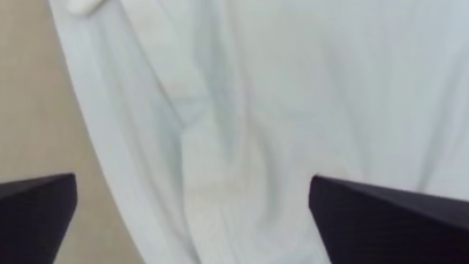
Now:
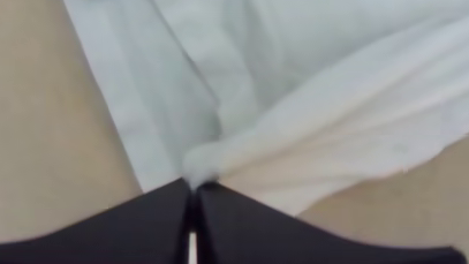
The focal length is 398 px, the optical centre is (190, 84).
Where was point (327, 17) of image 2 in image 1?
[298, 54]
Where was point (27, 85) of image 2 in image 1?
[14, 91]
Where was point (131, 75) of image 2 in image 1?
[106, 92]
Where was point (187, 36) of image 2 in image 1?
[159, 61]
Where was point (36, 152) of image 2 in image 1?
[16, 151]
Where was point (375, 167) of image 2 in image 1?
hidden
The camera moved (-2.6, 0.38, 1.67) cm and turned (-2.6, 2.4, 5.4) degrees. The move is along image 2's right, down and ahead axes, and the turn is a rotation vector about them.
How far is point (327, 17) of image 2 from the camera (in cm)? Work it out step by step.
Match in image 1: (298, 54)
Lens distortion: too large to triangulate
Depth ~ 21.2 cm
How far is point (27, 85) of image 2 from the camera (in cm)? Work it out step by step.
Match in image 1: (14, 91)
Lens distortion: too large to triangulate
Depth ~ 19.0 cm
